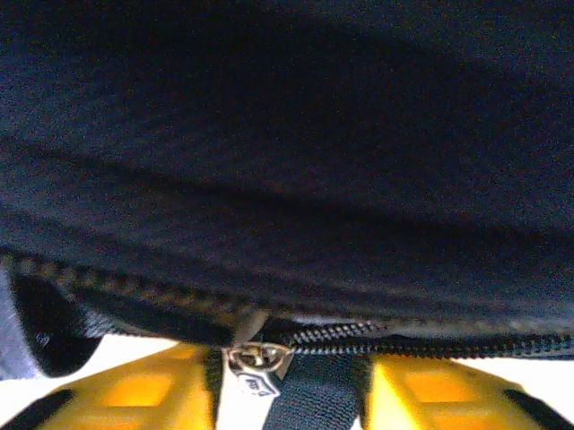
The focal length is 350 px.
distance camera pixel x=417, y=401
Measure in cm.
Approximately 6.1 cm
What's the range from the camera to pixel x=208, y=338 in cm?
Approximately 6.7 cm
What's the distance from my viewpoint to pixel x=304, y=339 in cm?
Approximately 8.6 cm
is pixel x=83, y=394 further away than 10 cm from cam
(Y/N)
N
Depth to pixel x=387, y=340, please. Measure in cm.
Approximately 7.8 cm
